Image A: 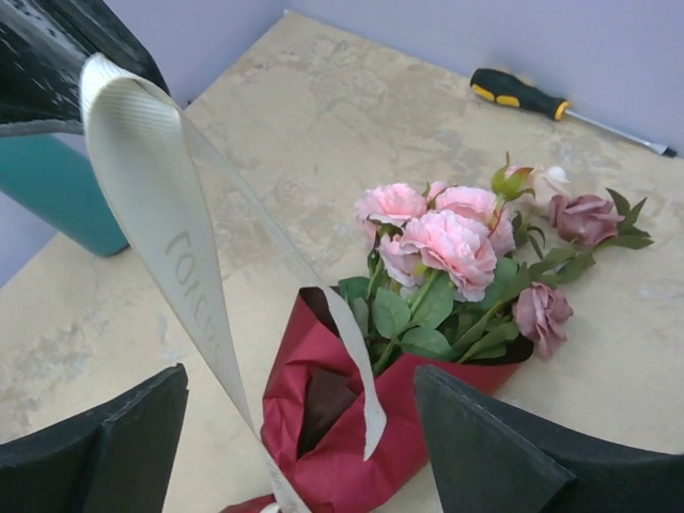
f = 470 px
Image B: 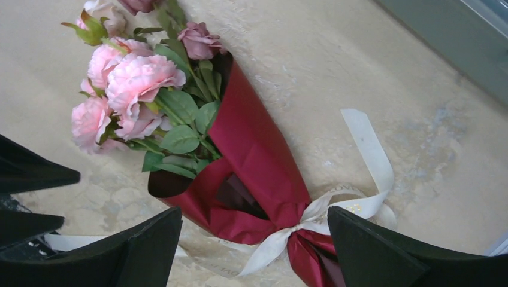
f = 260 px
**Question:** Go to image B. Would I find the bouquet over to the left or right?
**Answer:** left

